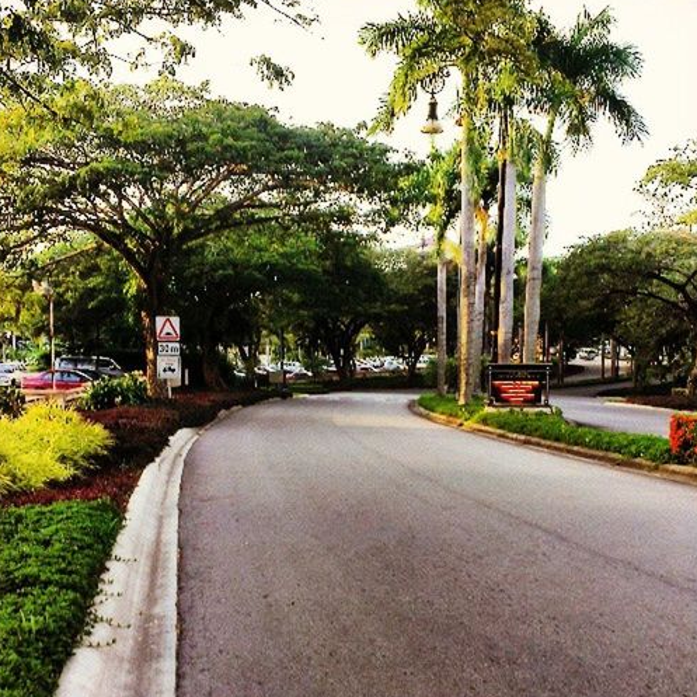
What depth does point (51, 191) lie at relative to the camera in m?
17.3

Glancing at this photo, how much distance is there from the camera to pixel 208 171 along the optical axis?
18.8 m

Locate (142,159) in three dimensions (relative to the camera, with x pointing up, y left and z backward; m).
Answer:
(4.62, 5.03, -17.75)

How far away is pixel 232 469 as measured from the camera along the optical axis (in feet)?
38.8

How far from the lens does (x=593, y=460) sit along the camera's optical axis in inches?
491

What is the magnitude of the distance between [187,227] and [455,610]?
17933 mm

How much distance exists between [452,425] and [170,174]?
10063mm

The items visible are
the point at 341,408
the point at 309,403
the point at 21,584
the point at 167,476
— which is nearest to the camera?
the point at 21,584

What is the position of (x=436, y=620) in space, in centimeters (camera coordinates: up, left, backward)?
(-182, -59, -484)

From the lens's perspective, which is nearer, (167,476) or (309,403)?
(167,476)

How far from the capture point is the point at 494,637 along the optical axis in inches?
179

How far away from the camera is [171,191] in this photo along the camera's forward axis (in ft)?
64.5

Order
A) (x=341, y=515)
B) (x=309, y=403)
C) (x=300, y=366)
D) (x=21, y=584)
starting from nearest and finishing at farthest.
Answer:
(x=21, y=584) → (x=341, y=515) → (x=309, y=403) → (x=300, y=366)

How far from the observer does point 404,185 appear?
19.0 m

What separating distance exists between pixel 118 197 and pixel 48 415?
28.3ft

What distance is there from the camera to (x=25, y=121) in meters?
10.3

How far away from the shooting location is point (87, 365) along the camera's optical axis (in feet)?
113

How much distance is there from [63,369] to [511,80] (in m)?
26.2

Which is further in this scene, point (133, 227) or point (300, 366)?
point (300, 366)

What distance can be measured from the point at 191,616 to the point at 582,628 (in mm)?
2661

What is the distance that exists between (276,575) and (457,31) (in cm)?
578

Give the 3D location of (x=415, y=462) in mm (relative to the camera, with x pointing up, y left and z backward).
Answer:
(-1927, -1144, -12251)

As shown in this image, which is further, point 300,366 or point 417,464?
point 300,366
